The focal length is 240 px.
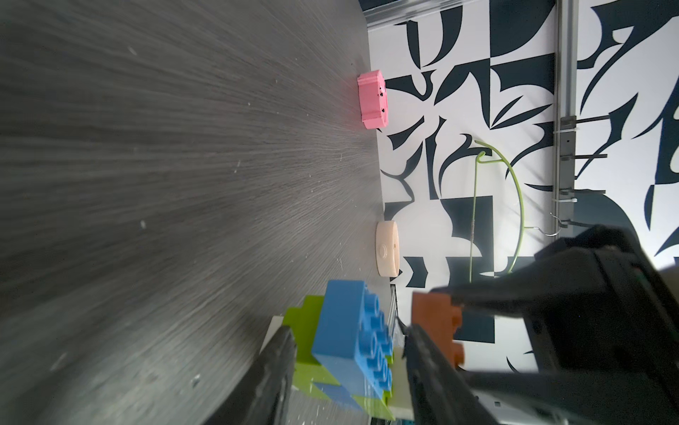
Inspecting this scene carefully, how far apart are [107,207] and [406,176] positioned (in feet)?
2.217

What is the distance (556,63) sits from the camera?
0.548 m

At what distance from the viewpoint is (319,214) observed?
0.252 m

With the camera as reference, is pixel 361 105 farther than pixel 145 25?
Yes

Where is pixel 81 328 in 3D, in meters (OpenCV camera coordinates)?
(-0.082, 0.036, 0.073)

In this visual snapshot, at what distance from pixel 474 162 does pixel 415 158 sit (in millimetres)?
153

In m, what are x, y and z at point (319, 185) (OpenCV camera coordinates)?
(-0.028, -0.020, 0.254)

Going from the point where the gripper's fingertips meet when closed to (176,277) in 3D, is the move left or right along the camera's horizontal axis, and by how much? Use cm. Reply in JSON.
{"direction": "left", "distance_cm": 7.3}

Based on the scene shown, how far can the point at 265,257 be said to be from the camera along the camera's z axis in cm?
16.1

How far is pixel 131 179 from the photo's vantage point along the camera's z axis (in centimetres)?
8.8

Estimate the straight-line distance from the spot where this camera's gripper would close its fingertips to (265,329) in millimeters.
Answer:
85

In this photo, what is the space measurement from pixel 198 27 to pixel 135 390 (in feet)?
0.492

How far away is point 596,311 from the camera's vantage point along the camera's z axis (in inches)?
4.36

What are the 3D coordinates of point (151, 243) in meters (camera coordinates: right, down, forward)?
(-0.077, 0.015, 0.093)

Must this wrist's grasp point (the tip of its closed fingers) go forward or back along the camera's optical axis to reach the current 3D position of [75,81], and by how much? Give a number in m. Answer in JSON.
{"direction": "back", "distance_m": 0.021}

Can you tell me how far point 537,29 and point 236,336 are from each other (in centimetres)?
80.1

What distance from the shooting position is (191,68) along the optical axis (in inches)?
4.50

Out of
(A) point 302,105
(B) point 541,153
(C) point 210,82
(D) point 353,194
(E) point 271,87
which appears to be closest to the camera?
(C) point 210,82

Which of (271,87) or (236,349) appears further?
(271,87)

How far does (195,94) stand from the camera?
11.6cm

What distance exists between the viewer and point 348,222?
351mm

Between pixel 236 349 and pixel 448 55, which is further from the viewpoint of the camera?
pixel 448 55

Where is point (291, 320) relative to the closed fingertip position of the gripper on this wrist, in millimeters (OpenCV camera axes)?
(-28, 5, 26)

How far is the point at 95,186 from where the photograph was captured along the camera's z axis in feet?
0.256

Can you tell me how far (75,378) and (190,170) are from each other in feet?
0.248

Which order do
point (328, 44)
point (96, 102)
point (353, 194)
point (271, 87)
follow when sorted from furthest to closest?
point (353, 194) → point (328, 44) → point (271, 87) → point (96, 102)

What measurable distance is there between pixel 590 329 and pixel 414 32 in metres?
0.711
